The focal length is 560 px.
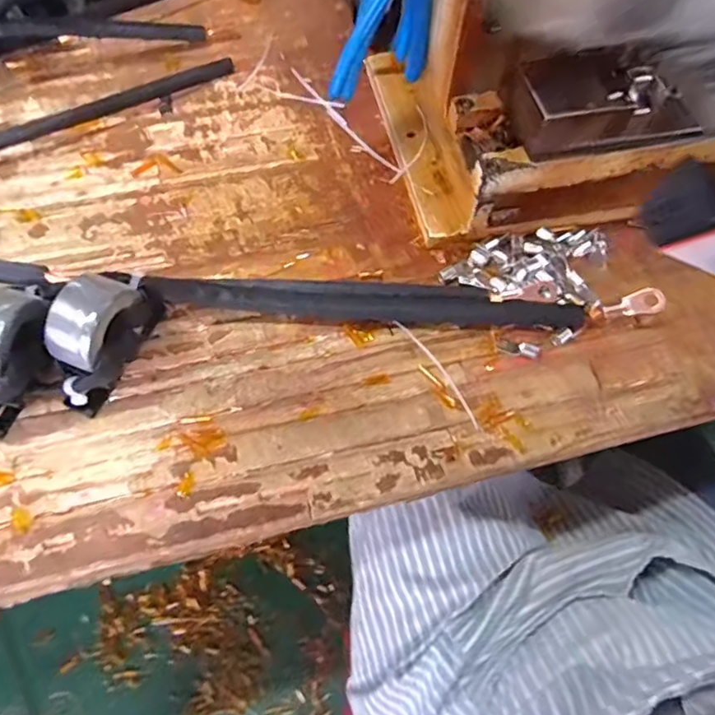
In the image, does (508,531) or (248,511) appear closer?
(248,511)

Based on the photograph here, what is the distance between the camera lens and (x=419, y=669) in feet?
1.45

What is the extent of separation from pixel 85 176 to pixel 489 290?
1.254ft

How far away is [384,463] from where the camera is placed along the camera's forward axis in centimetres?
39.2

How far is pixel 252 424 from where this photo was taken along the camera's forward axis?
1.311ft

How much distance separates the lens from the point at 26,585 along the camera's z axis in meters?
0.35

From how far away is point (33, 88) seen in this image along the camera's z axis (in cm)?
55.2

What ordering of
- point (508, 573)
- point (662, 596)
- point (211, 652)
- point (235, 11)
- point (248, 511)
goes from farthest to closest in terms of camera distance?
point (211, 652), point (235, 11), point (508, 573), point (662, 596), point (248, 511)

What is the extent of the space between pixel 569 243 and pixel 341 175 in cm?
20.8

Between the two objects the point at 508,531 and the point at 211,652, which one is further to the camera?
the point at 211,652

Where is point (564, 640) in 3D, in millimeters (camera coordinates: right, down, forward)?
(138, 188, 403)

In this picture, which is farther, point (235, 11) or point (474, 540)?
point (235, 11)

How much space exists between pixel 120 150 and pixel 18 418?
0.900 feet

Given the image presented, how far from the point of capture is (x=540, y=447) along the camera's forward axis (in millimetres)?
401

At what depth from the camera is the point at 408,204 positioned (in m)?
0.49

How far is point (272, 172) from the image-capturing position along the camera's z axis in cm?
50.7

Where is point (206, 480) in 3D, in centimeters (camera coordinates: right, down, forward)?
(-10.3, 8.2, 38.2)

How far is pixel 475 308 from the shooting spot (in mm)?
444

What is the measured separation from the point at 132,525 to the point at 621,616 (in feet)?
1.09

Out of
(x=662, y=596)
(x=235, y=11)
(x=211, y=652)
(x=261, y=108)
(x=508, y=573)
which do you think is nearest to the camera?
(x=662, y=596)

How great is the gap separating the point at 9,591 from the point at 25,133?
1.385ft

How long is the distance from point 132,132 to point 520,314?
405 millimetres

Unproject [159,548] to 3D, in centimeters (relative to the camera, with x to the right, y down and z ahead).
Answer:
(-12.7, 12.1, 36.1)
